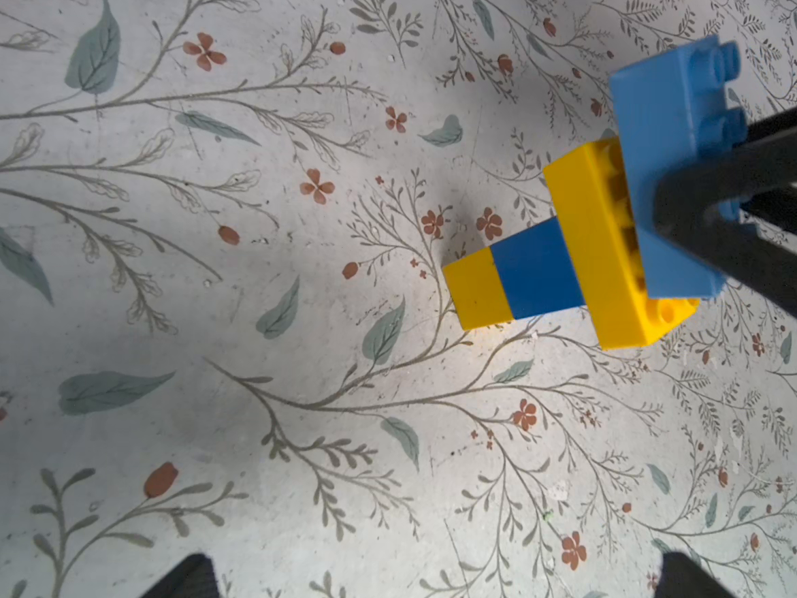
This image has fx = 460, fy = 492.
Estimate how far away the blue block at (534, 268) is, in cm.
17.0
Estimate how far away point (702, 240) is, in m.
0.11
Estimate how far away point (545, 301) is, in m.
0.18
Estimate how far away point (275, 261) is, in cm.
18.4
